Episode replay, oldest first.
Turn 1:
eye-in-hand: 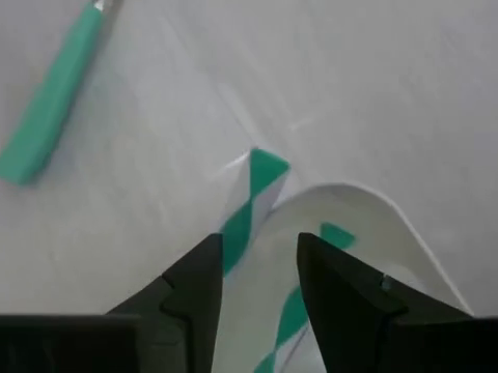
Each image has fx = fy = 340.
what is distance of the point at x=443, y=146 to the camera I'd estimate 7.6in.
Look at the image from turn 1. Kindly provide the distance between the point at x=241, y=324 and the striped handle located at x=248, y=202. About 2.5in.
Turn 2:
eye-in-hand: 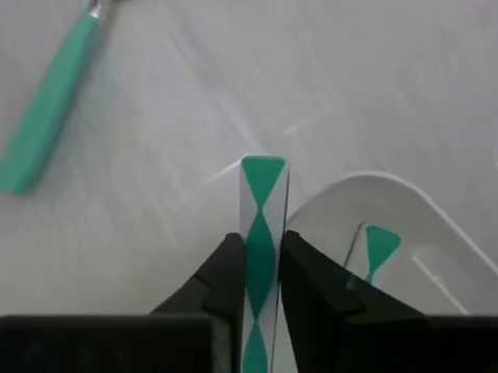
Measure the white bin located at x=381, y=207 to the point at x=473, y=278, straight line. About 2.3in apart.
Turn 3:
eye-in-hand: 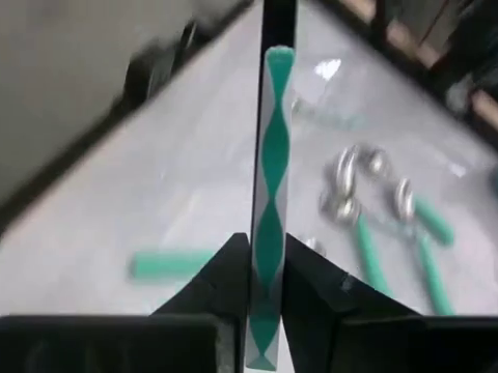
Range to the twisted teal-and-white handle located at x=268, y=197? The camera is 3.2in from the twisted teal-and-white handle located at x=268, y=197.
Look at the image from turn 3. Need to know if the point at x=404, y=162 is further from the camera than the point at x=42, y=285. Yes
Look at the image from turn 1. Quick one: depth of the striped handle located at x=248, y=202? Roughly 7.2in.
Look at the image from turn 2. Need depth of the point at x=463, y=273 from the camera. Its depth is about 7.0in.
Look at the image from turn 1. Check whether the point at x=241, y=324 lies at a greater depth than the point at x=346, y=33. No
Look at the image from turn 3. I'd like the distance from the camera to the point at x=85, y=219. About 10.5in from the camera.
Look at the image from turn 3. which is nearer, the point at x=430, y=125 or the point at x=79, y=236 The point at x=79, y=236.
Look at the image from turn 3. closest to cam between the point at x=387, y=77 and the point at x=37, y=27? The point at x=387, y=77 is closest.
